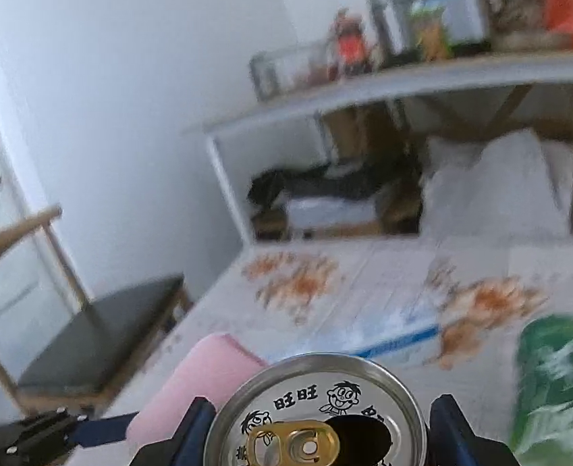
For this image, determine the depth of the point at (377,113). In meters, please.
1.827 meters
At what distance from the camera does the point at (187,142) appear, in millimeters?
1836 millimeters
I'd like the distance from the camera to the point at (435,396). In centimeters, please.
29.6 centimeters
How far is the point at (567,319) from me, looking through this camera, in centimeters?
23.8 centimeters
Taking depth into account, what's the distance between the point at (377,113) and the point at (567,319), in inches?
67.4 inches
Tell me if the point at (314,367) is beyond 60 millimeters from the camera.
yes
